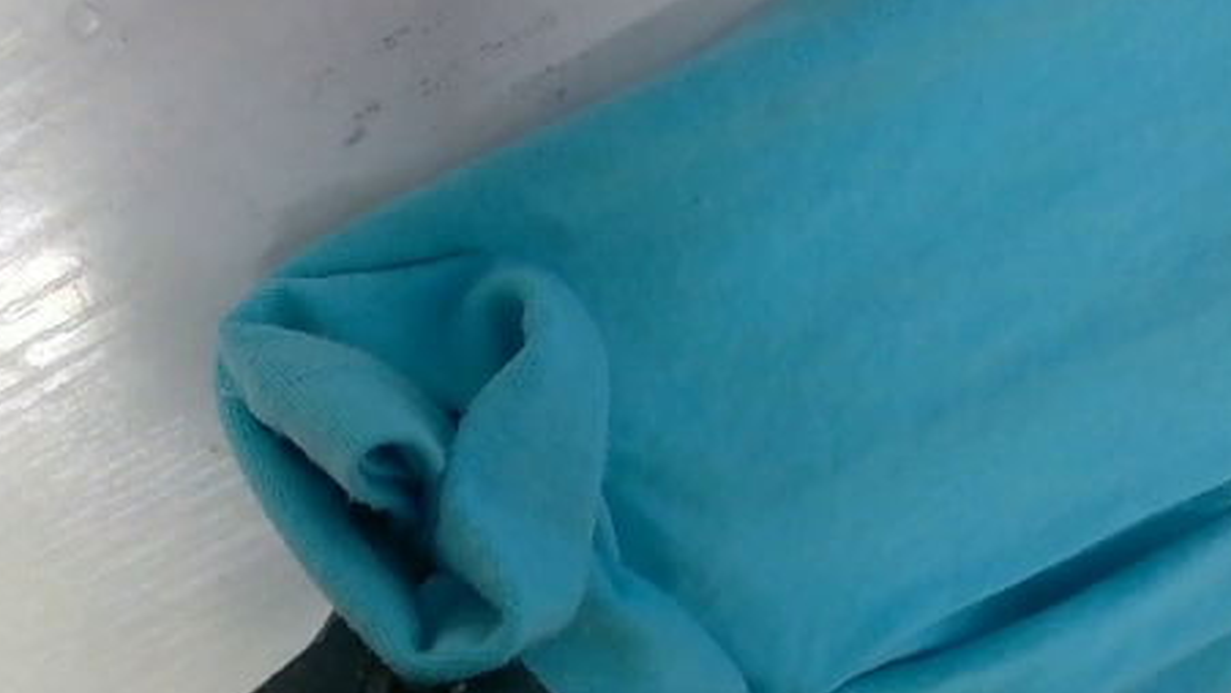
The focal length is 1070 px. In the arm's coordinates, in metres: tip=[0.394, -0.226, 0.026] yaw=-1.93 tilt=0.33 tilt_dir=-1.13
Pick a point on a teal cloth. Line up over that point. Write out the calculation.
Teal cloth: pixel (866, 399)
Spot straight below the gripper: (417, 528)
Gap right in the picture ≈ 0.067 m
Gap up in the picture ≈ 0.015 m
Picture right, in the arm's axes = (cos(yaw), sin(yaw)) = (cos(-1.93), sin(-1.93)) = (-0.352, -0.936)
Picture up, in the arm's axes = (-sin(yaw), cos(yaw)) = (0.936, -0.352)
Move = gap right × picture right + gap up × picture up = 0.067 × (-0.352, -0.936) + 0.015 × (0.936, -0.352) = (-0.010, -0.068) m
New position = tip + move = (0.394, -0.226) + (-0.010, -0.068) = (0.384, -0.294) m
Length of the move = √((-0.010)² + (-0.068)²) = 0.069 m
Lined up to begin with (within 0.02 m)? 0.069 ≥ 0.02, so no
